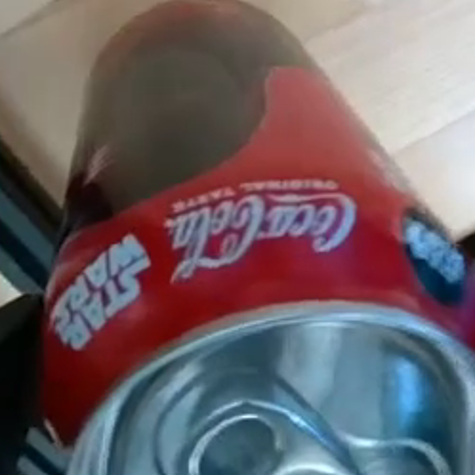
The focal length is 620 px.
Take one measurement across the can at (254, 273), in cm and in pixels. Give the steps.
True size: about 5.6 cm
Edge pixels: (52, 273), (474, 273)
Size in pixels = 474 - 52 = 422 px
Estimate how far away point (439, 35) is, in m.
0.180
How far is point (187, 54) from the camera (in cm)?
12.4
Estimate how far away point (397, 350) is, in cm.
7.2
